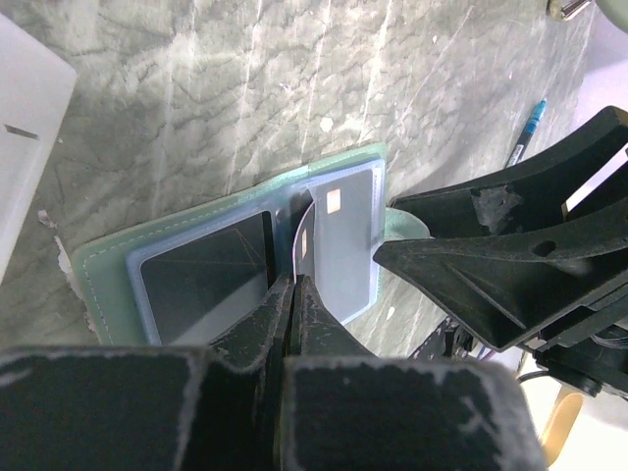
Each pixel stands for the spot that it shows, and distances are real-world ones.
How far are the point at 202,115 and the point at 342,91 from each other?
0.242 feet

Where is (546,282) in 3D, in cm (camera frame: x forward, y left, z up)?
(17.2, -10.5, -2.0)

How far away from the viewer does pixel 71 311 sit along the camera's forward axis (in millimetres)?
120

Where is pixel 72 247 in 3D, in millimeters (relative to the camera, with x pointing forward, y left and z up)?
(114, 72, -3)

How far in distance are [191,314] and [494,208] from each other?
166 millimetres

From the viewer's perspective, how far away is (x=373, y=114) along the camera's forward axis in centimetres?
19.9

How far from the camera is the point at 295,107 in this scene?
16.0 cm

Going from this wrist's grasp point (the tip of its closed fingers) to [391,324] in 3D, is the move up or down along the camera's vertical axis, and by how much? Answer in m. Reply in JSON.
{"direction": "down", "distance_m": 0.046}

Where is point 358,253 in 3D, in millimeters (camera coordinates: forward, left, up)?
(209, -25, -8)

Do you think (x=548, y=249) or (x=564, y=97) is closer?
(x=548, y=249)

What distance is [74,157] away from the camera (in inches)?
4.24

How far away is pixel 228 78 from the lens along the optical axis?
0.134 m

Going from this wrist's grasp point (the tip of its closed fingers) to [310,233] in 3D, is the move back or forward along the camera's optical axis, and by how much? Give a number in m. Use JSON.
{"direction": "forward", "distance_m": 0.030}

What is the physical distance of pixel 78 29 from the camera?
10.0 cm

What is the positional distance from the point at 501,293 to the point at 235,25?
6.44 inches

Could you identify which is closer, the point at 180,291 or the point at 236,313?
the point at 180,291

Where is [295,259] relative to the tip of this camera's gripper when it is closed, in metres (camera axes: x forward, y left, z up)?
(0.022, 0.009, 0.009)

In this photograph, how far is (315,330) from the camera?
9.1 cm

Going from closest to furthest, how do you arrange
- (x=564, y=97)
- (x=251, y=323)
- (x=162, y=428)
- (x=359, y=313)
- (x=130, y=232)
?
1. (x=162, y=428)
2. (x=251, y=323)
3. (x=130, y=232)
4. (x=359, y=313)
5. (x=564, y=97)

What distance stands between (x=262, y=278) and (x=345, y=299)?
6.4 cm

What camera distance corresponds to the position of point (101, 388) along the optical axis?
0.032 meters

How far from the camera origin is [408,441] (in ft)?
0.097

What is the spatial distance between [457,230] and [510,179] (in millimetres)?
42

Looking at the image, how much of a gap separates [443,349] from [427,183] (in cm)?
20.8

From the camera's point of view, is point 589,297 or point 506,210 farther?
point 506,210

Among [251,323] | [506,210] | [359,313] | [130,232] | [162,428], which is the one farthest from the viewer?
[359,313]

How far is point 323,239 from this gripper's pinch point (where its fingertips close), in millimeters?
43
